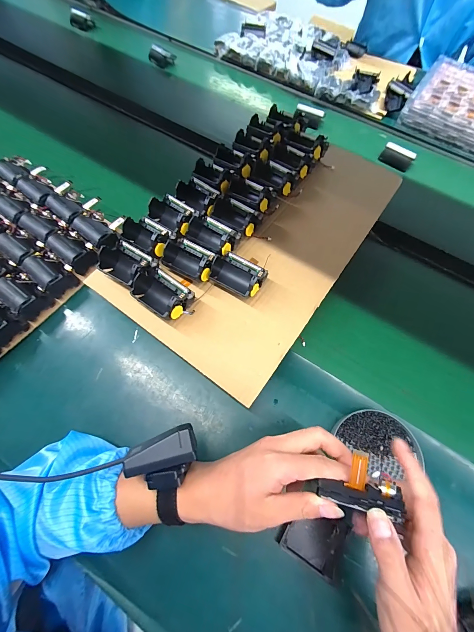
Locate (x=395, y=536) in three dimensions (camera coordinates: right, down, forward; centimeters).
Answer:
(12.6, 17.5, 22.0)

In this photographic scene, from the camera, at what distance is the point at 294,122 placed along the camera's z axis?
523 millimetres

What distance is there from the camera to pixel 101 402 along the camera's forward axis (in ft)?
1.289

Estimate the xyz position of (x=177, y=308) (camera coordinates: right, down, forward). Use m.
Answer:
(-0.077, -0.010, 0.363)

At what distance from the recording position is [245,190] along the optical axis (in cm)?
48.8

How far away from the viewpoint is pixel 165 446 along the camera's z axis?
272 millimetres

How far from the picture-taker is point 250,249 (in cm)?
44.1

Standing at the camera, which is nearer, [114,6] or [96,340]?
[96,340]

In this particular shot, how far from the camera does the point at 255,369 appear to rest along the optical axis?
359 millimetres

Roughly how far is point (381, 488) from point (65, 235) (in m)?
0.531

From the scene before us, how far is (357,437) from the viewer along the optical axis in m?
0.364

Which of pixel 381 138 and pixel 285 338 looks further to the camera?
pixel 381 138

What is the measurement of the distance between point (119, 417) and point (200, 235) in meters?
0.297

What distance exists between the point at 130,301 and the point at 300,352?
0.263 m

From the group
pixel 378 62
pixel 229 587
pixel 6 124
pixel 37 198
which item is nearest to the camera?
pixel 229 587

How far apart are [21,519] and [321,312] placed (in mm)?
440

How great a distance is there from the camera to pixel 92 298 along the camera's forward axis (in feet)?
1.502

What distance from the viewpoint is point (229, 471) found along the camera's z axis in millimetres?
271

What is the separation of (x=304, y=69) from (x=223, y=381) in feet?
2.618

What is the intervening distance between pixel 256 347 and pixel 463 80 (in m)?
0.921

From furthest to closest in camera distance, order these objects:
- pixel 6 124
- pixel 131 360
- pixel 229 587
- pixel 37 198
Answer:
pixel 6 124, pixel 37 198, pixel 131 360, pixel 229 587

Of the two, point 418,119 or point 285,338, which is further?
point 418,119

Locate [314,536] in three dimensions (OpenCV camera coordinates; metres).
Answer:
(0.092, 0.261, 0.328)
